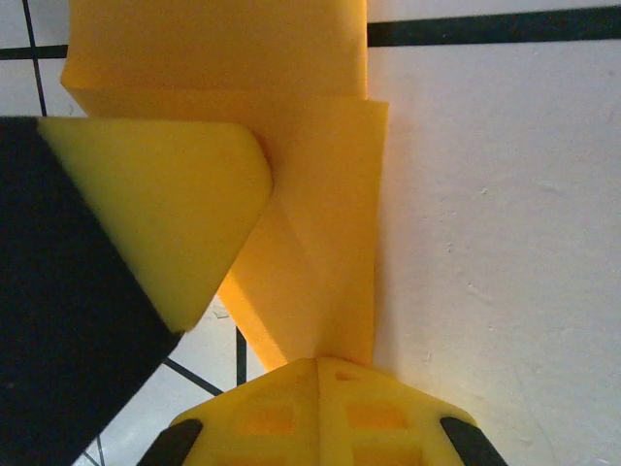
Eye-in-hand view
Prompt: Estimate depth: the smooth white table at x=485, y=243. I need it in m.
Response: 0.065m

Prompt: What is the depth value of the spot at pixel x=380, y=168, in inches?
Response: 2.8in

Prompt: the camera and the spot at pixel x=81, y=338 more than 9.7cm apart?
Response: Nope

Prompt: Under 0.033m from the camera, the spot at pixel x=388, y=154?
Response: Nope

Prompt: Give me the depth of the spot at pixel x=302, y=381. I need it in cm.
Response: 7.7cm

